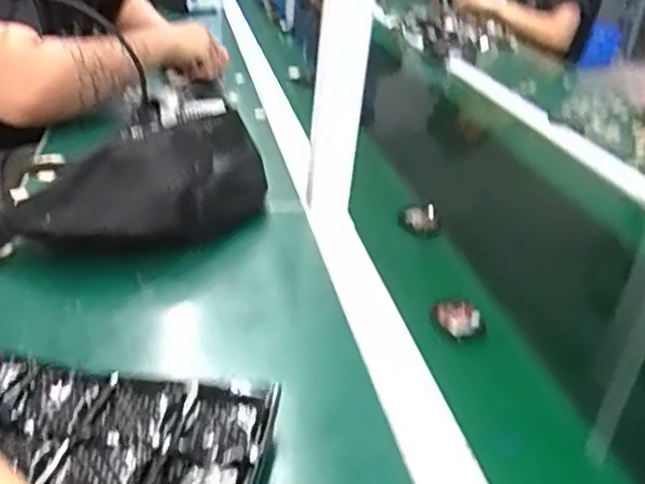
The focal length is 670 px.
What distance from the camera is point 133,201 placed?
0.574 metres

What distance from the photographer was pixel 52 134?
0.853 m

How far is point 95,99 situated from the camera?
0.864 metres

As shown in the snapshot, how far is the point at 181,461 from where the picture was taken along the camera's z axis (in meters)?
0.381

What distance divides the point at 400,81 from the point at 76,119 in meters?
1.625

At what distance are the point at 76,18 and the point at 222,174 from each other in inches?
18.61

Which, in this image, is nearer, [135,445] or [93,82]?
[135,445]

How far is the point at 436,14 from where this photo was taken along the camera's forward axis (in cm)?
165.6

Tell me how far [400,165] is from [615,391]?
1.633 metres

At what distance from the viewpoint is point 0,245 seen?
0.571m

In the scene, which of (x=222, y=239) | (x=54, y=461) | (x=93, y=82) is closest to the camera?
(x=54, y=461)

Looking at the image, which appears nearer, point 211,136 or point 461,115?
point 211,136

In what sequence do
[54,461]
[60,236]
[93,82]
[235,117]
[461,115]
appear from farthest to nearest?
[461,115] → [93,82] → [235,117] → [60,236] → [54,461]

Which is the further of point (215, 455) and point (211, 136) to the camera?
point (211, 136)

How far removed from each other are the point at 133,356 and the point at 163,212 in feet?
0.424

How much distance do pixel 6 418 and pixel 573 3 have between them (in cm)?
184.2

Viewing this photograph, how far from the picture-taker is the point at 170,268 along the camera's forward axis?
0.580m

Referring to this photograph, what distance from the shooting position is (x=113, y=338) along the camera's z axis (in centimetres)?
51.9

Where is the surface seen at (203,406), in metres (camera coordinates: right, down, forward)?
(-0.075, 0.103, 0.418)

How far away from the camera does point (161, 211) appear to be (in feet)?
1.913

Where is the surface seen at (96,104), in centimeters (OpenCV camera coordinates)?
(-29.4, -17.9, 86.7)

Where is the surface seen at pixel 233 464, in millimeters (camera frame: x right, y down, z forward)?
(-51, 126, 379)

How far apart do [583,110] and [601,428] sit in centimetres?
58.8
